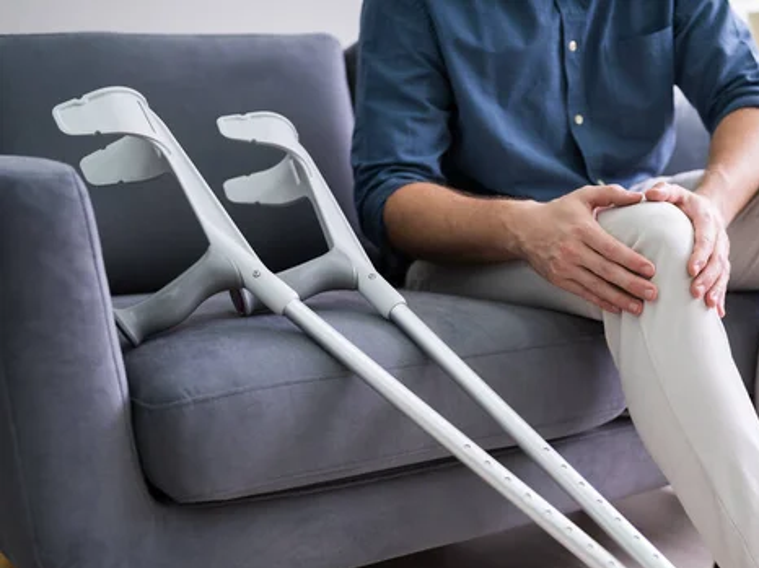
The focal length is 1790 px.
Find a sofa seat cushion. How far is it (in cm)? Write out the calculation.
Pixel: (329, 414)
Edges: (134, 419), (613, 365)
Size in pixels = √((613 - 134)² + (419 - 365)²) = 482 px
Actual size ≈ 56.6 cm
Distance from the camera = focal length · actual size / size in pixels = 1790 · 56.6 / 482 = 210.2 cm
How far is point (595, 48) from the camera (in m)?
2.54
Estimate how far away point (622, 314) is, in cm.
212.4
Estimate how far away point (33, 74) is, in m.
2.55
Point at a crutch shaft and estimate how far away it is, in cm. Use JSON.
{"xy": [486, 467], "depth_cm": 200.4}
